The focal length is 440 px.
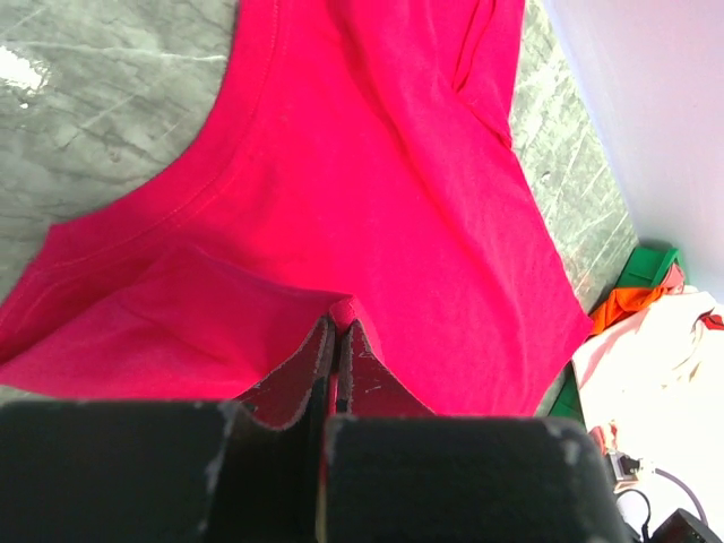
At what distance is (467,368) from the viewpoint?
494 millimetres

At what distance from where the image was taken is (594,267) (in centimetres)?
65.3

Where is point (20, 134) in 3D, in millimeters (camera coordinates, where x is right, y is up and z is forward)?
(-141, 58, 181)

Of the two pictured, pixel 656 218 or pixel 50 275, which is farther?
pixel 656 218

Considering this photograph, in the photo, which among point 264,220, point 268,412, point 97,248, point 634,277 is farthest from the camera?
point 634,277

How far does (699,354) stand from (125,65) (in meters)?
0.792

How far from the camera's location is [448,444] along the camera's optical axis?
0.105 ft

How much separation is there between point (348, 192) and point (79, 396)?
0.194 meters

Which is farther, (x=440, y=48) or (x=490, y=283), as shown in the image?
(x=490, y=283)

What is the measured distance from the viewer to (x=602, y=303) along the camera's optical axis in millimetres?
730

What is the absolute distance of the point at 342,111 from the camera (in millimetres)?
274

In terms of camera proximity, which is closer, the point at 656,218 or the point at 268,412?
the point at 268,412

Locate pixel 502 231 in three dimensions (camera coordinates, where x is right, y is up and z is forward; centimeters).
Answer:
(14.4, 4.4, 44.7)

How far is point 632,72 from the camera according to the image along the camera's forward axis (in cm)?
39.7

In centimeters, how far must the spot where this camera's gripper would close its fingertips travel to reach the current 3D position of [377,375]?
5.6

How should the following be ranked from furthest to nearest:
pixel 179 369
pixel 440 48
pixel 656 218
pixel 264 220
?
pixel 656 218 → pixel 440 48 → pixel 264 220 → pixel 179 369

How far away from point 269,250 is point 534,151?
11.90 inches

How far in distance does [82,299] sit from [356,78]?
19.6 centimetres

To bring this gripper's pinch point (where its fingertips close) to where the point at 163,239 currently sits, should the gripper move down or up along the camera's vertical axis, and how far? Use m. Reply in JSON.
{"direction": "up", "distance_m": 0.036}

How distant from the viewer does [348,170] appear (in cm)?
29.3

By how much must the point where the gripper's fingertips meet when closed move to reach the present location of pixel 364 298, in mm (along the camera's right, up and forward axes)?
(9, -1, 195)

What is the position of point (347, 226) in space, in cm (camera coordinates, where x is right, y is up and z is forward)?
(-0.9, 3.3, 30.9)

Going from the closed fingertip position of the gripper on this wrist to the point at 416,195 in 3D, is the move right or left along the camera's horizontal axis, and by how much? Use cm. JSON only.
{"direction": "right", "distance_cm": 4.9}

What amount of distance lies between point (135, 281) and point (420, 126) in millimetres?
202

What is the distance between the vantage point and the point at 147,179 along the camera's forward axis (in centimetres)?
21.9

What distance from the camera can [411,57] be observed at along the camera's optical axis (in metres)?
0.270

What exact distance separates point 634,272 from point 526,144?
43.4cm
